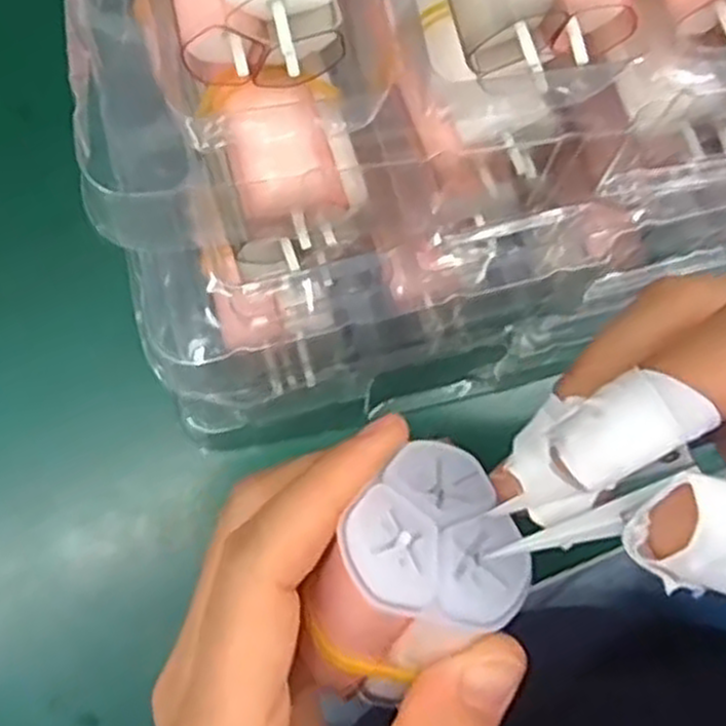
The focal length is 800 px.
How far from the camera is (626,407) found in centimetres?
14.7

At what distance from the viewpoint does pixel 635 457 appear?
147mm

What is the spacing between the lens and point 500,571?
0.552 ft

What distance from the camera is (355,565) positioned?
0.16 metres

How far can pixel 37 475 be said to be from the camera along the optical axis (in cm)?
25.6

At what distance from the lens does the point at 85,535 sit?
0.26 m

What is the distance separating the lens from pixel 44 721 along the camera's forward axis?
0.24 metres

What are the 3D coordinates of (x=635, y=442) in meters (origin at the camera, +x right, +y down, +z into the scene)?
(0.045, 0.012, 0.147)

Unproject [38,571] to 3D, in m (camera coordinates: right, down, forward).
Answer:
(-0.100, 0.061, 0.250)

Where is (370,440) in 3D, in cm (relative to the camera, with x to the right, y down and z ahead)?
(0.0, 1.5, 17.7)

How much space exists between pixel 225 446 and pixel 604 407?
146 mm

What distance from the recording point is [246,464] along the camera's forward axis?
0.874 feet

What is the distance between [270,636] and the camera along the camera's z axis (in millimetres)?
166

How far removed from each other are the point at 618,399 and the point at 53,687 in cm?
19.0

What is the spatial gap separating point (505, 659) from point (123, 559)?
12.9 cm
